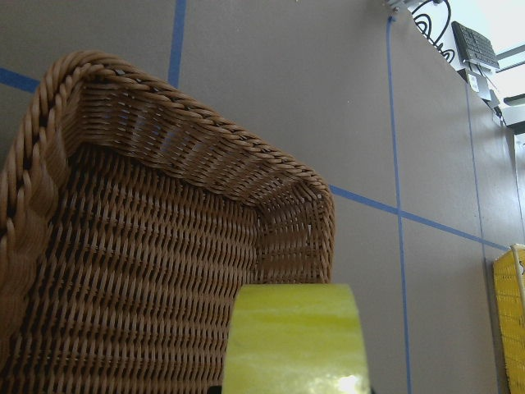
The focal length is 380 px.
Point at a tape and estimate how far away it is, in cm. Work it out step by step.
Location: (296, 340)
Opposite edges: (229, 339), (362, 339)
Size in the image = 362 − 229 = 133 px
Physical size ≈ 4.2 cm
Distance = focal length × physical size ÷ size in the image = 380 × 4.2 ÷ 133 = 12.0 cm
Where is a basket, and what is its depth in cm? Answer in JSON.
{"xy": [144, 205], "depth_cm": 27.7}
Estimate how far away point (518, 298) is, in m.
0.795
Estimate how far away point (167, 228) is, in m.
0.287
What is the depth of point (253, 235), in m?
0.345
